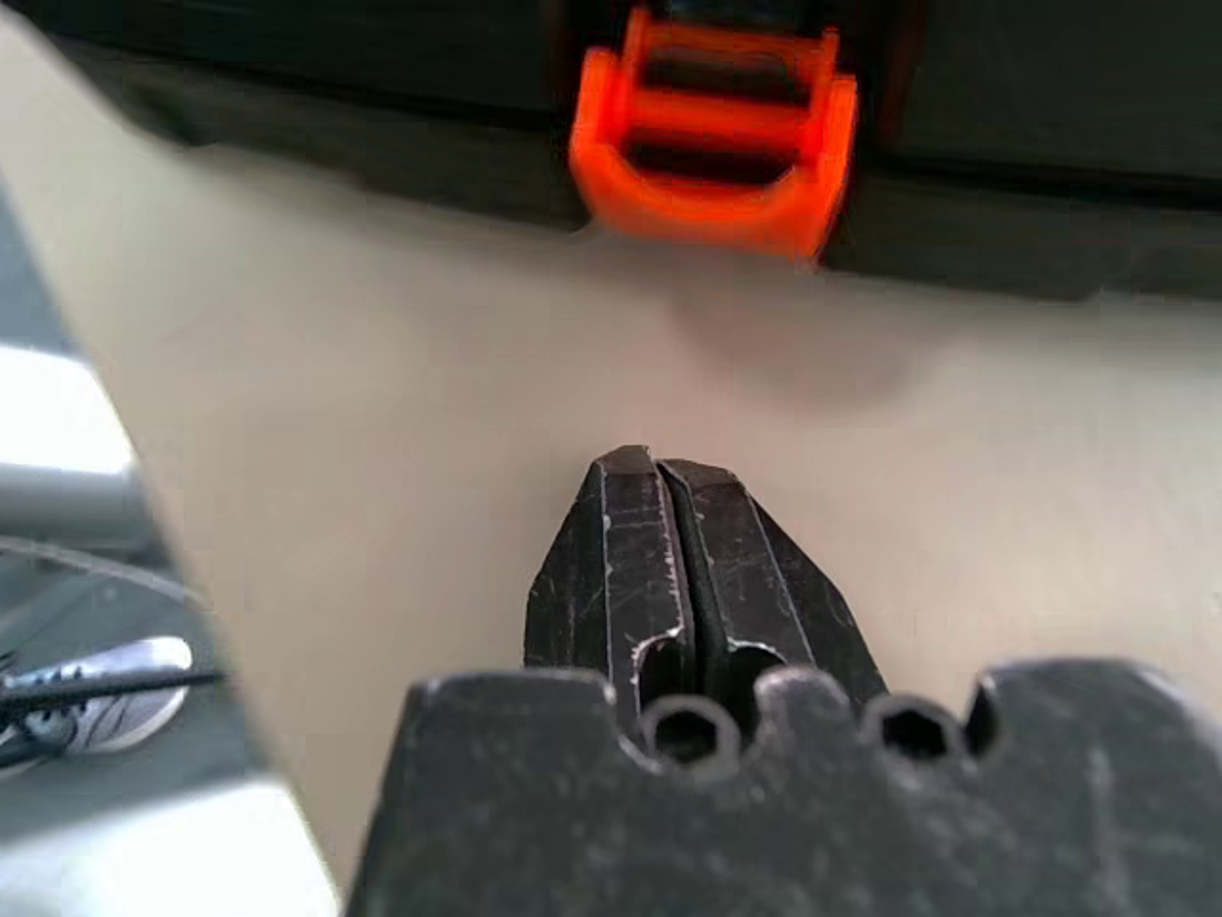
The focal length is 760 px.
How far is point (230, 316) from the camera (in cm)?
12.4
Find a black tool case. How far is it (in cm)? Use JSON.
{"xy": [1037, 157], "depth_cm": 7.7}
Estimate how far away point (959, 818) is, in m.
0.043
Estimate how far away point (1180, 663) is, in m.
0.092
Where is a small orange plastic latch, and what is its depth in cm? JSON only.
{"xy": [787, 214], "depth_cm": 7.9}
